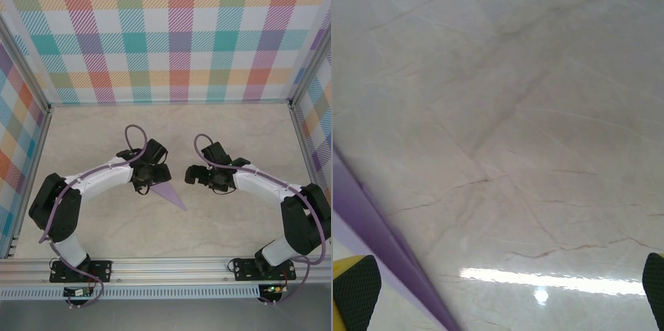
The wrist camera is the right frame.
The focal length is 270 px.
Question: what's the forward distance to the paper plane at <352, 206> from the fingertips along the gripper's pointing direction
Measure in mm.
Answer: 98 mm.

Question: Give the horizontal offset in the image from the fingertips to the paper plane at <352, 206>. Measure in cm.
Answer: Left: 11.7 cm.

